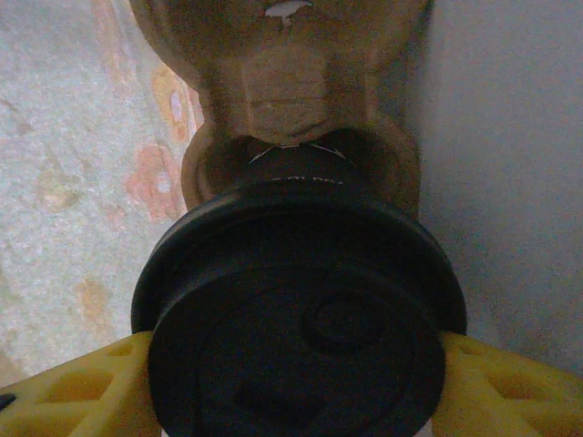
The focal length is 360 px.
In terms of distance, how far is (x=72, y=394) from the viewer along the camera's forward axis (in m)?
0.070

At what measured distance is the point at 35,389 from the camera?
66 millimetres

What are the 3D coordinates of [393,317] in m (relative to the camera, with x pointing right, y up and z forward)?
(0.020, -0.019, 0.071)

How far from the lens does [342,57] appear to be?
0.132m

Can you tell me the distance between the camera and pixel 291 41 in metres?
0.135

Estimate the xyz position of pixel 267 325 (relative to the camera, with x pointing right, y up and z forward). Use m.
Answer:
(-0.005, -0.021, 0.072)

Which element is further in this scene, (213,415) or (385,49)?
(385,49)

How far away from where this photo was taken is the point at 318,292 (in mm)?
68

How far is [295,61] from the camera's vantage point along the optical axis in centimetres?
13.3

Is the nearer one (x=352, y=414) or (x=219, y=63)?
(x=352, y=414)

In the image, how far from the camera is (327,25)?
0.143m

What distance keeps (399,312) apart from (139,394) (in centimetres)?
5.7

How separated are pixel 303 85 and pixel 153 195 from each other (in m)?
0.101

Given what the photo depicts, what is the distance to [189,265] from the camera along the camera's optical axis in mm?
76

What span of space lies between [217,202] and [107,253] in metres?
0.153

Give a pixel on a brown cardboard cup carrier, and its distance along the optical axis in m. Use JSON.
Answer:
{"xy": [291, 91], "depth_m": 0.137}

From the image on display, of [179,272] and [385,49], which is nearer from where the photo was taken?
[179,272]

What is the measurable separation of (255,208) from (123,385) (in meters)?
0.043
